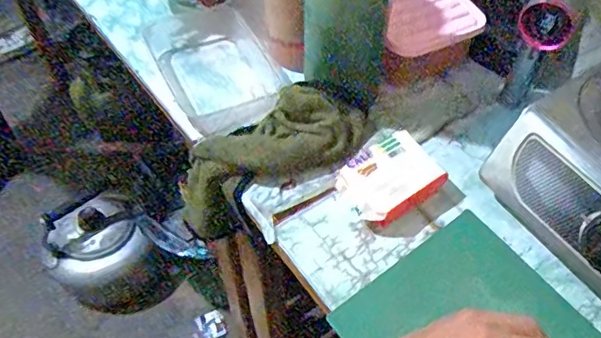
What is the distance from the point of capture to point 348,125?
56.3cm

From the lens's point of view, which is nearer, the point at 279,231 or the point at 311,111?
the point at 279,231

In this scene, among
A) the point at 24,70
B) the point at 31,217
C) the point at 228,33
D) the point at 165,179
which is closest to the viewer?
the point at 24,70

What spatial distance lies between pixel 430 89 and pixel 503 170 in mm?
148

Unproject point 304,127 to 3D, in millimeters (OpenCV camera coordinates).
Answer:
(6, -44, 558)

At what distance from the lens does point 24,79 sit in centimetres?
41.4

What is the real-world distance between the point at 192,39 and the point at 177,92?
7.5 centimetres

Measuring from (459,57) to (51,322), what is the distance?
51.0cm

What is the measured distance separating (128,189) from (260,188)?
0.397 ft

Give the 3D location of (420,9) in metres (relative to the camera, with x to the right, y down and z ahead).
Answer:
(0.145, -0.193, 0.619)

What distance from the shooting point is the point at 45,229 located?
0.502m

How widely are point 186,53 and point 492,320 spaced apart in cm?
48.0

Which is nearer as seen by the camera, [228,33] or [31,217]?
[31,217]

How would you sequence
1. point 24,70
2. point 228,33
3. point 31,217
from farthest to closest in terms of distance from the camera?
point 228,33
point 31,217
point 24,70

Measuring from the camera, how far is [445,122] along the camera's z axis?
593 millimetres

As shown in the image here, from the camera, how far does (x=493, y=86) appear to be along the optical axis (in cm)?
60.0

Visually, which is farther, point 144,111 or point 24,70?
point 144,111

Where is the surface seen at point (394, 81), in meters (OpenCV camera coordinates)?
(0.108, -0.100, 0.586)

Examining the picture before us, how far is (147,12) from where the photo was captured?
0.680 m

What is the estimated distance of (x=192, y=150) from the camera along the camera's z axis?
0.545m

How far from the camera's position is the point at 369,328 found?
48.9 cm

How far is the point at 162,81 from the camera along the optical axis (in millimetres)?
649

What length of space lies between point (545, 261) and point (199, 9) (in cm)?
49.3
